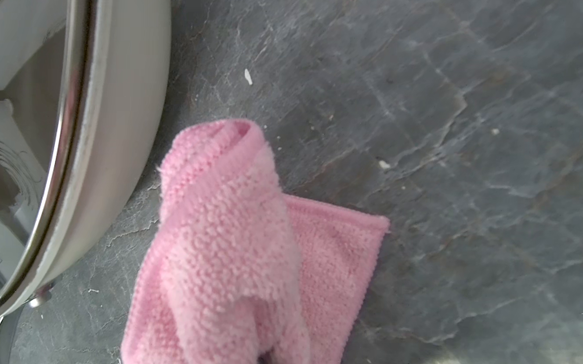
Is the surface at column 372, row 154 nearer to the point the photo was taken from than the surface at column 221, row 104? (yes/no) Yes
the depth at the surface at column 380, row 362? 0.14 m
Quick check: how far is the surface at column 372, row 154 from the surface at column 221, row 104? 0.09 m
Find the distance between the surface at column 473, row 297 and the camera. 0.13 m
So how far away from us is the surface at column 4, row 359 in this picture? 0.14 m
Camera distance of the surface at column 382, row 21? 0.14 m
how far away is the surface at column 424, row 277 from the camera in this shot 0.13 m
